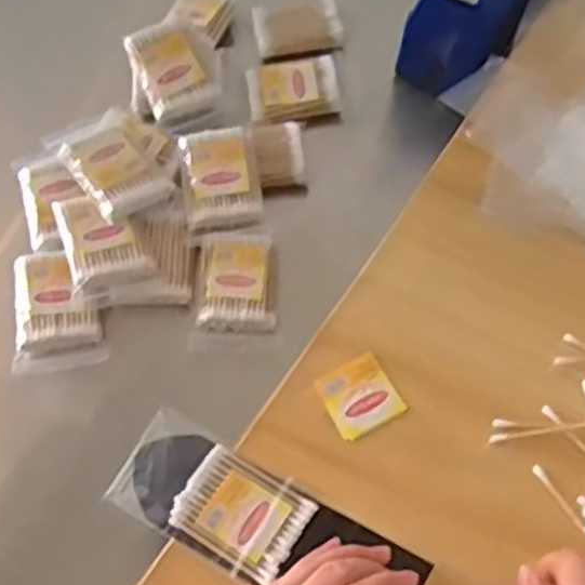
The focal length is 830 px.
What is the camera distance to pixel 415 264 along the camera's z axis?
55.5 cm

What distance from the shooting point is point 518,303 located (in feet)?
1.760

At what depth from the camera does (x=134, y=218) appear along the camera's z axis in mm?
604

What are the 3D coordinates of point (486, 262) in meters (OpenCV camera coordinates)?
(0.128, -0.020, 0.555)

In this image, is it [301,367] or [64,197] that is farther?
[64,197]

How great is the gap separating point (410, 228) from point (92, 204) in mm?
230

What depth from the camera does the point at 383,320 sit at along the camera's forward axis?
0.534m

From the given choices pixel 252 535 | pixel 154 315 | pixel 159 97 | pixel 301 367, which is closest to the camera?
pixel 252 535

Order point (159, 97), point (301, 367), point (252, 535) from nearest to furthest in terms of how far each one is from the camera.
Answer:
point (252, 535), point (301, 367), point (159, 97)

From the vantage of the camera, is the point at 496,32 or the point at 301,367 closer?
the point at 301,367

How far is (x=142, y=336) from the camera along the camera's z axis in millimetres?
579

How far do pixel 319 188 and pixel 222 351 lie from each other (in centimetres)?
16.1

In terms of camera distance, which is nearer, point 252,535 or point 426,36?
point 252,535

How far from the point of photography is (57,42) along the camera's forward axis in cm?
103.8

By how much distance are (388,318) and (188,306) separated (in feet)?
0.484

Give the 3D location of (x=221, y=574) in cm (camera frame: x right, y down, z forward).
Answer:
(-4.0, 15.9, 45.4)

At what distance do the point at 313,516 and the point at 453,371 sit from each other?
128mm

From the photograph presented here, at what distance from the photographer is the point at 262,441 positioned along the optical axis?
1.616ft

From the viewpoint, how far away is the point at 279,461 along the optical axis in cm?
48.5

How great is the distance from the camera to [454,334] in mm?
529

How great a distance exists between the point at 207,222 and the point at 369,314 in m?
0.149

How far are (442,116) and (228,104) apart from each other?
0.553 ft

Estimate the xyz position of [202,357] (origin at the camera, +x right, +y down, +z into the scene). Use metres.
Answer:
(-0.063, 0.046, 0.576)
